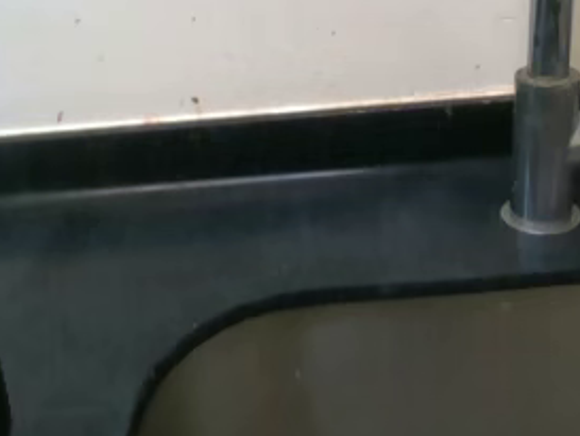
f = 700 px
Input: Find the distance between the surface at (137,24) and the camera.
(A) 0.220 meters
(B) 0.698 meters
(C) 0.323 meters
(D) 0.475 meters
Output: D
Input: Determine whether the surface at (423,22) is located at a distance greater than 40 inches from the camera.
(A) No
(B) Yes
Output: A
